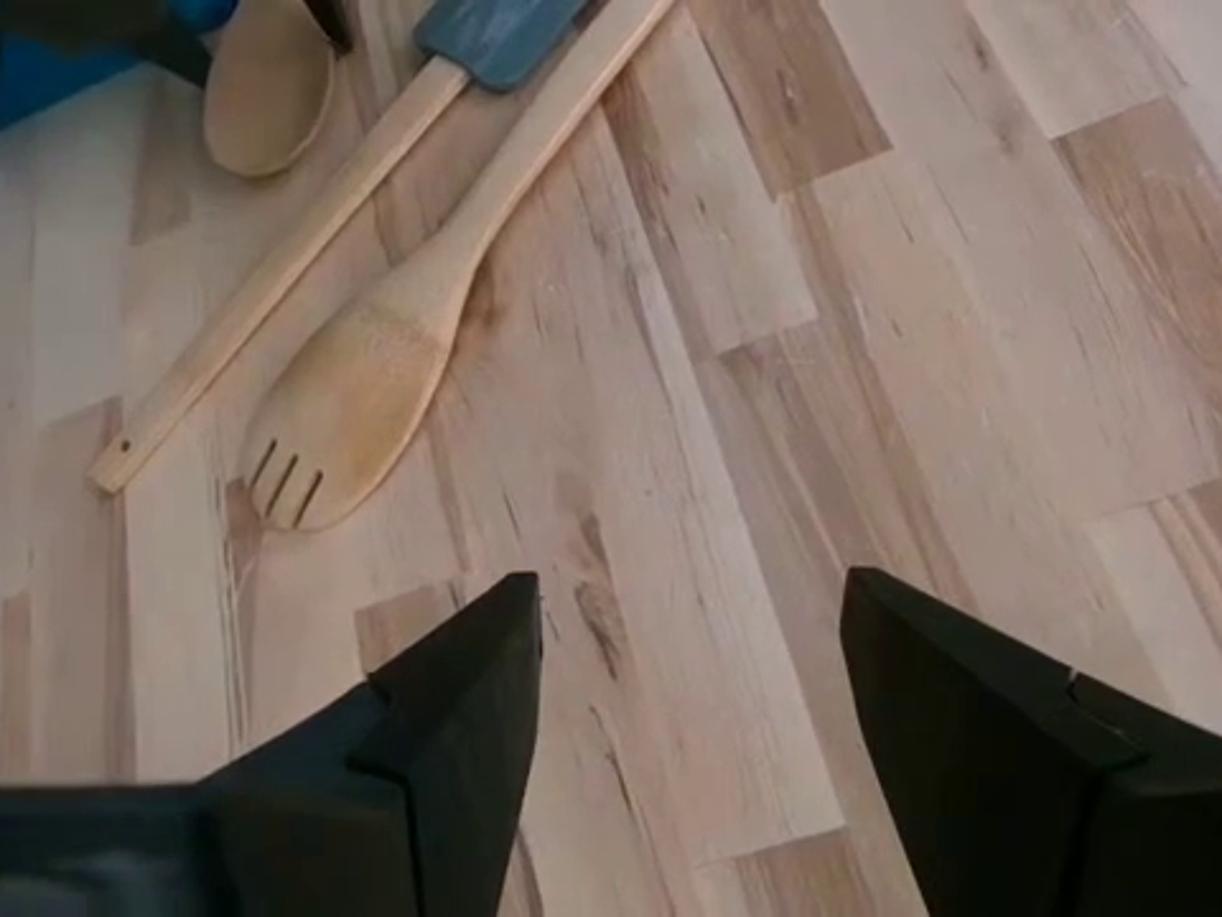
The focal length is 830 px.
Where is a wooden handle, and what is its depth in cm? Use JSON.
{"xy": [434, 90], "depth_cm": 33.1}
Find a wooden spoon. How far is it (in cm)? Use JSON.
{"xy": [268, 87], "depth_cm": 36.1}
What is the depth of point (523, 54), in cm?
32.6
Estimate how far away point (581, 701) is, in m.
0.247
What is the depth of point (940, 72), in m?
0.283
